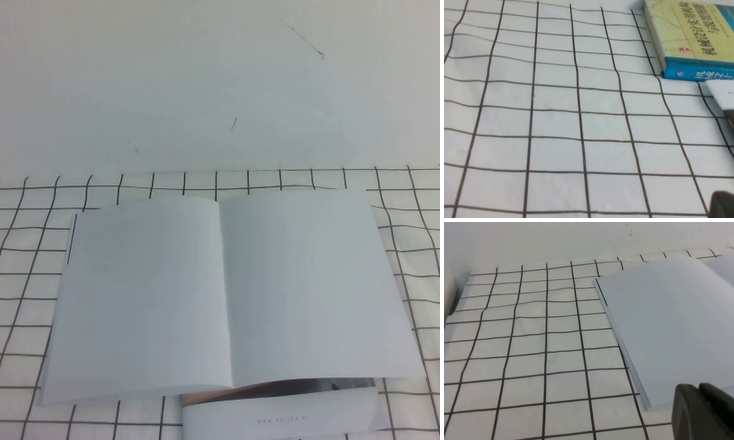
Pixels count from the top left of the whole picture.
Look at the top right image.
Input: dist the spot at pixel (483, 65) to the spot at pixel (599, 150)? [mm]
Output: 166 mm.
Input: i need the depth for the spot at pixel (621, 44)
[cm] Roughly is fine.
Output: 47 cm.
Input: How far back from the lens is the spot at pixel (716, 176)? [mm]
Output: 317 mm.
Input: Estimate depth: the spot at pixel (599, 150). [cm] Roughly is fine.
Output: 32 cm.
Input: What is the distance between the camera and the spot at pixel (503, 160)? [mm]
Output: 299 mm.
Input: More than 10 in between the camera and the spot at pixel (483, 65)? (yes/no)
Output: Yes.
